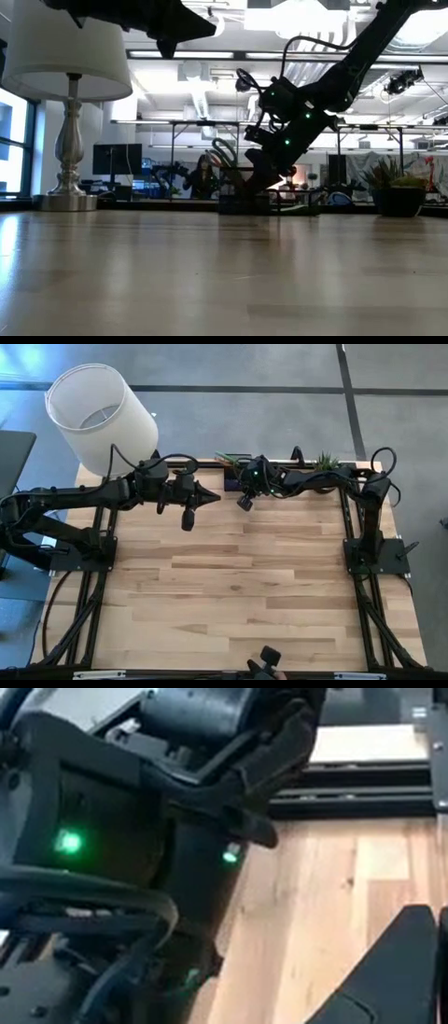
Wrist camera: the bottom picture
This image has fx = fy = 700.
From where this photo was taken, how far away is the surface at 423,990? 2.9 in.
does the camera sit more than 30 in from the surface at 252,772
Reply YES or NO. NO.
How far into the scene is the surface at 305,937, counting from the camera? 20.6 in.
Of the two, the surface at 103,995 and the surface at 367,978, which one is farther back? The surface at 103,995.
Please determine how far apart the surface at 327,961 and the surface at 423,990 are. 17.1 in.
distance camera the surface at 230,1003 19.2 in.
Tell me how far it is between the surface at 367,978 and the surface at 252,772. 8.1 in.
